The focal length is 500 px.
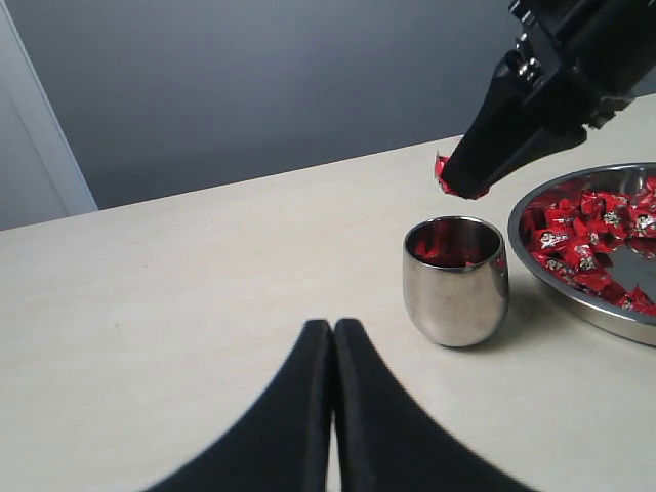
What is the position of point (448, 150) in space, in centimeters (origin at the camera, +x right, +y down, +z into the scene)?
(17.5, -10.4, 72.1)

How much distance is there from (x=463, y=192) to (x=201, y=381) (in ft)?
0.81

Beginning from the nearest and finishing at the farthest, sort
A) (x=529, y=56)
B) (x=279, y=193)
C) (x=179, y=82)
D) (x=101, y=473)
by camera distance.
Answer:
(x=529, y=56) → (x=101, y=473) → (x=279, y=193) → (x=179, y=82)

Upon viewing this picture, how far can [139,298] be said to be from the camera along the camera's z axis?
508 mm

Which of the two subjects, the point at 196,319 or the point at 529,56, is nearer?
the point at 529,56

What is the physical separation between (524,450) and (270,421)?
284 millimetres

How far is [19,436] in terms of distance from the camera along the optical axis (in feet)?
1.23

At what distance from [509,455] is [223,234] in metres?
0.39

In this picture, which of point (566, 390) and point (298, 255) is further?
point (298, 255)

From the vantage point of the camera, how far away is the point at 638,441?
0.30m

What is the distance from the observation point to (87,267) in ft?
1.90

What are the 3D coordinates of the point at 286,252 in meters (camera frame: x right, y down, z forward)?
(-0.043, 0.032, 0.541)

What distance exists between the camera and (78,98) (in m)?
0.86

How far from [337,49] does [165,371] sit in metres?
0.65

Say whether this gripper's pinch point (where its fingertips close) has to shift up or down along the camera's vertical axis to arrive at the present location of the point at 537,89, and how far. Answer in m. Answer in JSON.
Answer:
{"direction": "up", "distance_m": 0.098}

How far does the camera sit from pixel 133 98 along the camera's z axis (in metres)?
0.87

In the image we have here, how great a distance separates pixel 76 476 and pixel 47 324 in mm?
200

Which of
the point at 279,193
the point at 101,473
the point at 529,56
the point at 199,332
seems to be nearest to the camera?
the point at 529,56

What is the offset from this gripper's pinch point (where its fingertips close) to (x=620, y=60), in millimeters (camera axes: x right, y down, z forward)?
(138, -109, 122)

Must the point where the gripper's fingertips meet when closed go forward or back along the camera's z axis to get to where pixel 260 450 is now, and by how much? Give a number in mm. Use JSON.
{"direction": "back", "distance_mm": 52}

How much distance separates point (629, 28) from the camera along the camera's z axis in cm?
23.5

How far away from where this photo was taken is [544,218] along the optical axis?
1.508 ft

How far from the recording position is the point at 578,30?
244 mm

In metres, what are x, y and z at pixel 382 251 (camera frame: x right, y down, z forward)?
(0.058, 0.029, 0.515)

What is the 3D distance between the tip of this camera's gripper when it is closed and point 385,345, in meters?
0.29

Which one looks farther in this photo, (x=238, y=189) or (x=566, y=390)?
(x=238, y=189)

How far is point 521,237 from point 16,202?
81.6cm
